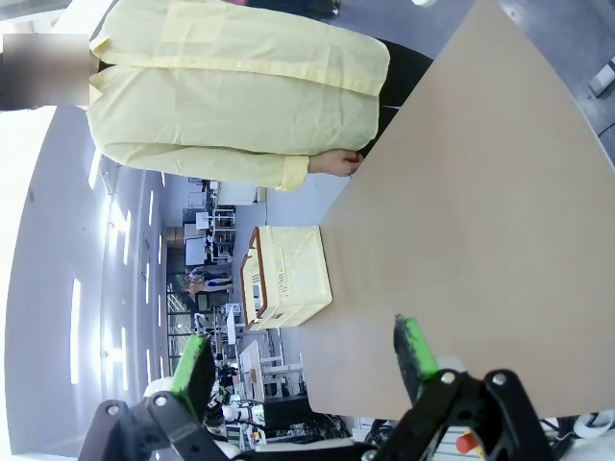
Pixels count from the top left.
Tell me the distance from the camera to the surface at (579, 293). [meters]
0.313
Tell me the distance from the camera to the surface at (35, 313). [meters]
2.371
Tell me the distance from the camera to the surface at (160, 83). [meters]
0.595
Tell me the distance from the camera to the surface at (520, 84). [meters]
0.378
